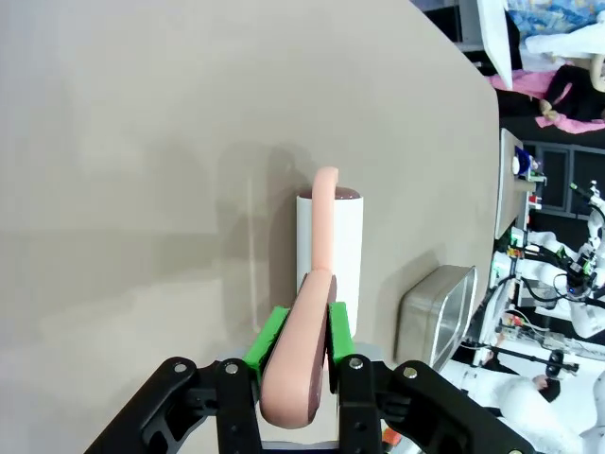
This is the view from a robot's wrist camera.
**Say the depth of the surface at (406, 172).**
Approx. 36.5 cm

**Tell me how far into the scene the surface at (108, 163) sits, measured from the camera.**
Approx. 13.7 cm

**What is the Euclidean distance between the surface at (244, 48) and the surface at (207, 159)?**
Approx. 7.1 cm

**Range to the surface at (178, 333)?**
Approx. 17.8 cm

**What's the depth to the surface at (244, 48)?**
Approx. 18.1 cm

